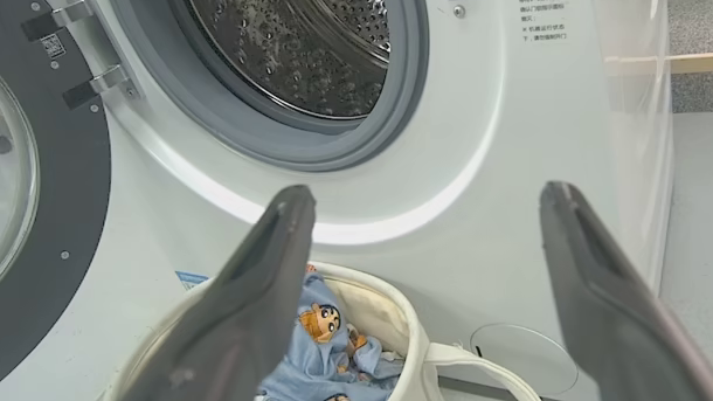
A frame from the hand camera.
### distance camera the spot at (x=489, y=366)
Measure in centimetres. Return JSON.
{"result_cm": 49}

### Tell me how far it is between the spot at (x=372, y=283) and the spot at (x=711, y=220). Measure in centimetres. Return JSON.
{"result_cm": 53}

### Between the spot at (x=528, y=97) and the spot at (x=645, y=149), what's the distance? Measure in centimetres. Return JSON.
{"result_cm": 21}

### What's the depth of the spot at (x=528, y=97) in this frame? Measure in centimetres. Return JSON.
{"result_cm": 40}

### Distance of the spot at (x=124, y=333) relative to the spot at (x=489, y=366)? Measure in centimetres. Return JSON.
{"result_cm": 72}

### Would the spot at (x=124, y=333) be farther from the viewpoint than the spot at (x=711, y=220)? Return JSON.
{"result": true}

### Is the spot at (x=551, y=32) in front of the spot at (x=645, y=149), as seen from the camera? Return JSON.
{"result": true}

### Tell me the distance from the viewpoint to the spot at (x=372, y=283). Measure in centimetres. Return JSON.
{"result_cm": 58}

